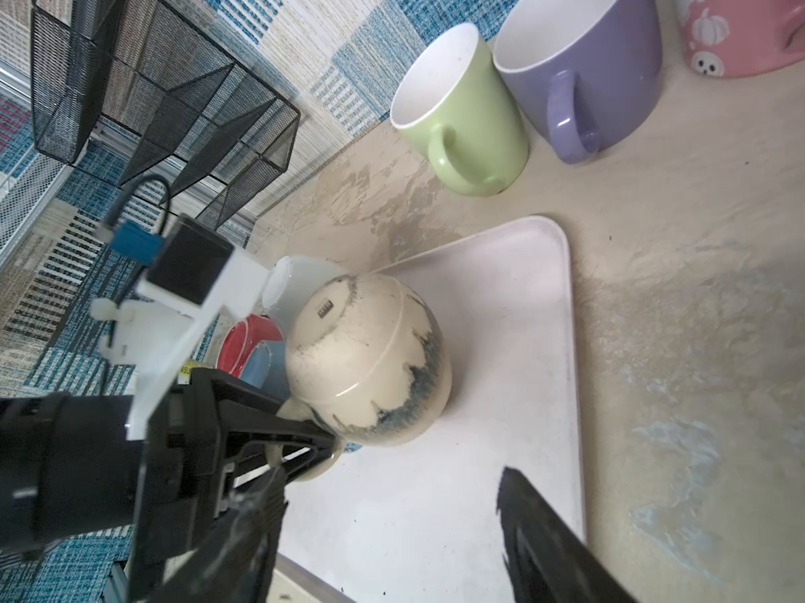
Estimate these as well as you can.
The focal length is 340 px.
Suppose the wrist-camera picture is spun 180 degrees. Of the pale mug seen at (301, 282) or the green mug seen at (463, 119), which ends up closer to the image's top?
the pale mug
If y coordinates were measured upward from the bottom edge of the photo, which of the cream mug seen at (369, 360) or the green mug seen at (463, 119) would have the larger y?
the green mug
If my eyes are on the pink mug seen at (751, 36) and I'm where the camera is, should I glance left or right to spot the cream mug seen at (369, 360)?
left
To get the green mug seen at (463, 119) sliding toward the purple mug seen at (584, 68), which side of it do I hit, left or right, camera view?
left
A crop window starts centred on the image; to bring it closer to the purple mug seen at (584, 68), should it slide left or right?
right
Do you agree or disagree: the gripper isn't to the left of the pale mug seen at (301, 282) in the wrist camera image.
agree
